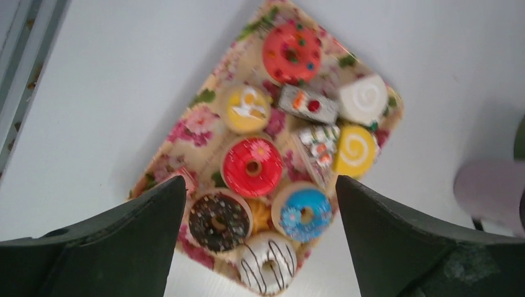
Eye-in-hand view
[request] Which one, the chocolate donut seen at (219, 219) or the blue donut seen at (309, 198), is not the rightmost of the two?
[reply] the chocolate donut
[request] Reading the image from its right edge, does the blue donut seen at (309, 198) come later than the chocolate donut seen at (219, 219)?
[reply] no
